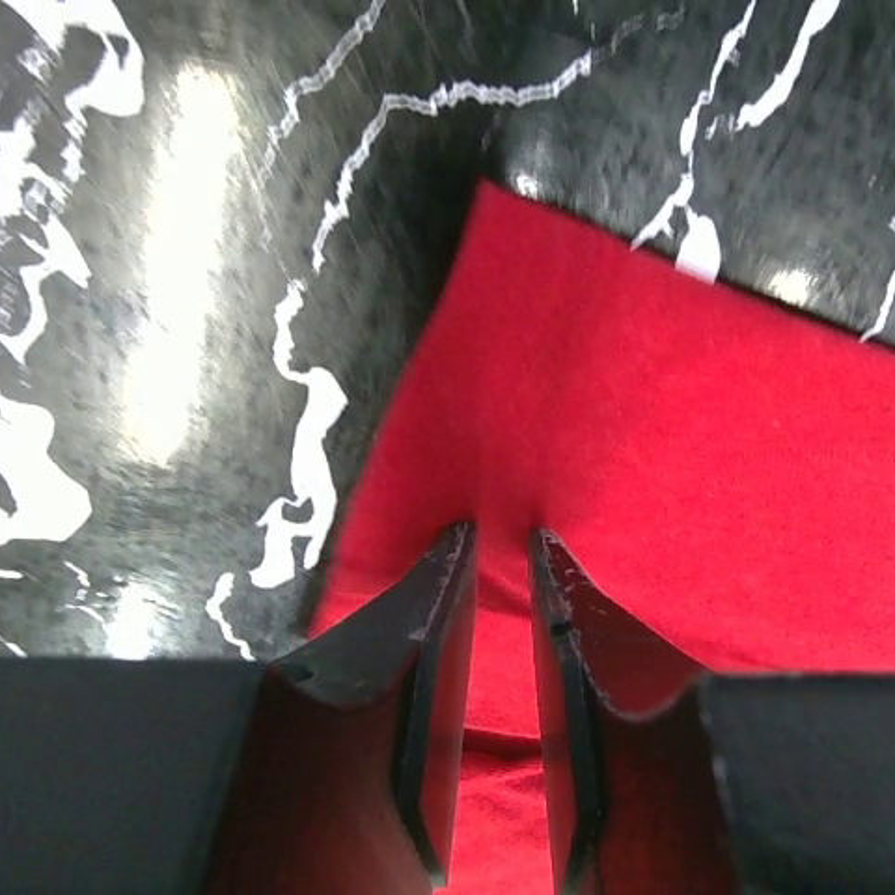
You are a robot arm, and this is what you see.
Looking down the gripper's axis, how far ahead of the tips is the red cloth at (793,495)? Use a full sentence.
Ignoring sideways offset, the red cloth at (793,495) is ahead of the fingertips along the gripper's pointing direction by 1.5cm.
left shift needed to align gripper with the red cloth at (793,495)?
No
